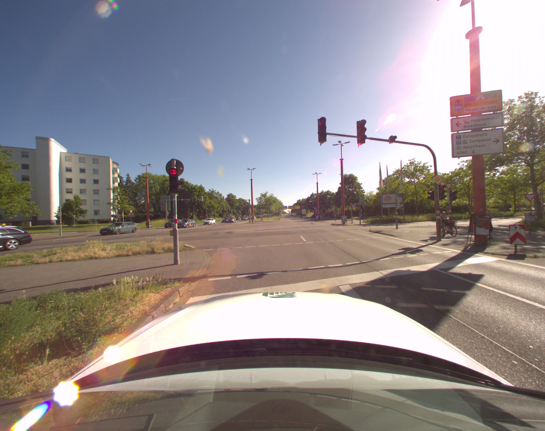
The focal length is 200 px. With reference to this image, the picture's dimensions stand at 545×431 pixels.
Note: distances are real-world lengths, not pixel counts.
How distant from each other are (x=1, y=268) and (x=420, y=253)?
50.5 ft

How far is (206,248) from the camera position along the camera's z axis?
34.7 feet

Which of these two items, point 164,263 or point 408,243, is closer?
point 164,263

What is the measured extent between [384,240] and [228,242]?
922cm

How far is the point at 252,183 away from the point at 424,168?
33.7 metres

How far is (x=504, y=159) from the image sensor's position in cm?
2272

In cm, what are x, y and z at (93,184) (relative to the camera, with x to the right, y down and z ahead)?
(-4960, -806, 5537)

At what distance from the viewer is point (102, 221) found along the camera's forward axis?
51873 mm

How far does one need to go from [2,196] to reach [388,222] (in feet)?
206

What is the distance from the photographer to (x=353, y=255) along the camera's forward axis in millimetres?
7704

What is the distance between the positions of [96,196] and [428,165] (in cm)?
7780

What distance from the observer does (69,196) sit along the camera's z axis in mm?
52777

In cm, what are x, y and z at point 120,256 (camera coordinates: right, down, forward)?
(-672, 180, 879)

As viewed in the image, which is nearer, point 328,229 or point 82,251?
point 82,251

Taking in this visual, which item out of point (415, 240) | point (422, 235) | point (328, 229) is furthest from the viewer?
point (328, 229)

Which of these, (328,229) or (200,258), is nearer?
(200,258)

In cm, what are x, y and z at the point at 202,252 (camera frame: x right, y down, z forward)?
(-329, 168, 908)

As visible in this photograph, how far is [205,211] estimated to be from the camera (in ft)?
243

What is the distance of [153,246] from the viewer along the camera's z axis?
975cm

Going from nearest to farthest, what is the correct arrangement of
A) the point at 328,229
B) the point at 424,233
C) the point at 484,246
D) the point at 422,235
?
the point at 484,246 < the point at 422,235 < the point at 424,233 < the point at 328,229

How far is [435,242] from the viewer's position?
10915mm

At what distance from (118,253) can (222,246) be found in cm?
448

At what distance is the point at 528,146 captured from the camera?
68.6 feet
